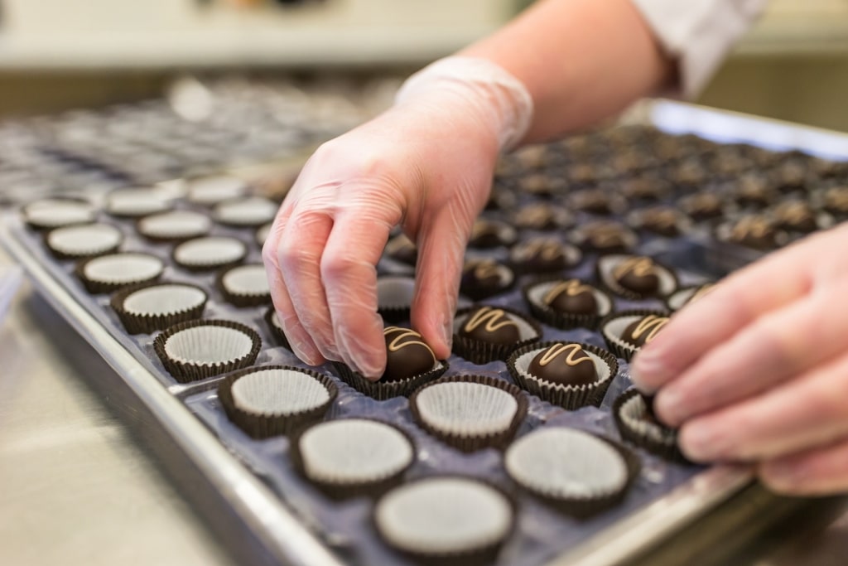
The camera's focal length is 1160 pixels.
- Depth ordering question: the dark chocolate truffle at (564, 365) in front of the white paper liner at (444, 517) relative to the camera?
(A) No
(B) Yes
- A
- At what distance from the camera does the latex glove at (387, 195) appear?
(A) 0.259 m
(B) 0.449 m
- B
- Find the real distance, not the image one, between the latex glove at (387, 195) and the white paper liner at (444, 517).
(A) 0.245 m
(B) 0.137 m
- B
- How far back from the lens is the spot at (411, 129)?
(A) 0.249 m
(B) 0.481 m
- B
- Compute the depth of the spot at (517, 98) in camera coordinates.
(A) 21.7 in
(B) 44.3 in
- A
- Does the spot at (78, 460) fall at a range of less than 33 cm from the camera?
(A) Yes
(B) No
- B
